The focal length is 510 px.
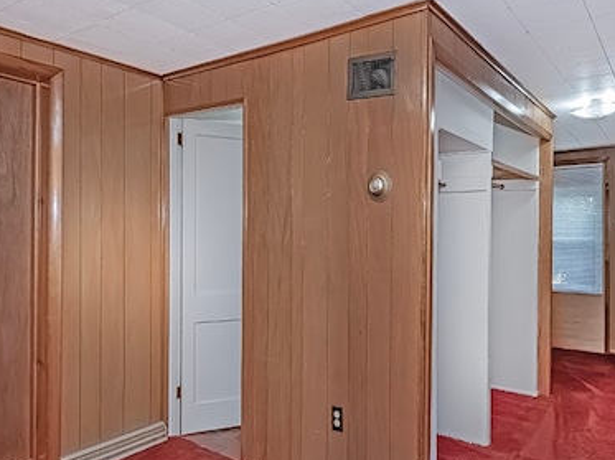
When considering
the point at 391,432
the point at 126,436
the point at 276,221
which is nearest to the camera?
the point at 391,432

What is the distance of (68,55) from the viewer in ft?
9.96

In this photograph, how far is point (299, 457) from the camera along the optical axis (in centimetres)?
265

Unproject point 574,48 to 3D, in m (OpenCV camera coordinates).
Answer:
(1.43, -0.97, 2.52)

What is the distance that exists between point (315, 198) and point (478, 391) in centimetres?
168

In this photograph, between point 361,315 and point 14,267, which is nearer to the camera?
point 361,315

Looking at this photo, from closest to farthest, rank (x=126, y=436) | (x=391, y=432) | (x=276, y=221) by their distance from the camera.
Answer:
(x=391, y=432), (x=276, y=221), (x=126, y=436)

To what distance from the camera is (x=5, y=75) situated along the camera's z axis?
2.93 metres

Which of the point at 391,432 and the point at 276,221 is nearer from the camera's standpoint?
the point at 391,432

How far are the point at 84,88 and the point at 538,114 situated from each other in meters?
3.07

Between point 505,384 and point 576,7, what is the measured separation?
313cm

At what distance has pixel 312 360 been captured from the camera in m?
2.59

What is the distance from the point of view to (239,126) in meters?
3.65

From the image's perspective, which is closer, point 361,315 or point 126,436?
point 361,315

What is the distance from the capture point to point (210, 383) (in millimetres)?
3613

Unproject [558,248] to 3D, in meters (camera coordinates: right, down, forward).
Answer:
(2.95, 0.21, 5.60)

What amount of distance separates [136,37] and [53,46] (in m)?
0.49

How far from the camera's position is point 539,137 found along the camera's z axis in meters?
3.91

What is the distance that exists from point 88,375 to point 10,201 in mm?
1043

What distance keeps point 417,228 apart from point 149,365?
2.12 meters

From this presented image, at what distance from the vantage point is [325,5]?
2267 millimetres

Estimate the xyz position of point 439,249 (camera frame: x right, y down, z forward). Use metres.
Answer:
(0.90, 0.13, 3.34)

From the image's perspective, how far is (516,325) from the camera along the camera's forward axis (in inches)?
161
